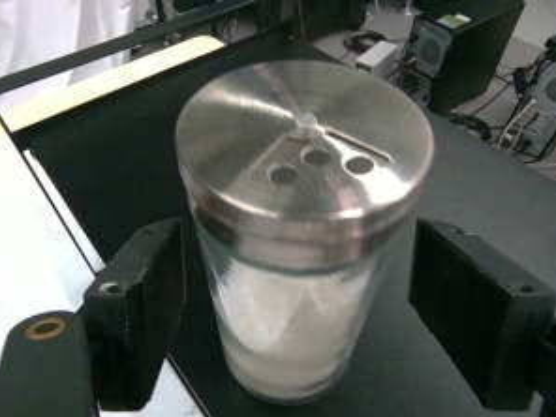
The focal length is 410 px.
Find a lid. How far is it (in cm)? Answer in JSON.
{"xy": [303, 138], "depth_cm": 7.5}
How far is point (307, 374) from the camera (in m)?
0.121
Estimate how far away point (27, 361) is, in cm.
5.6
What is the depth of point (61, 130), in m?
0.243
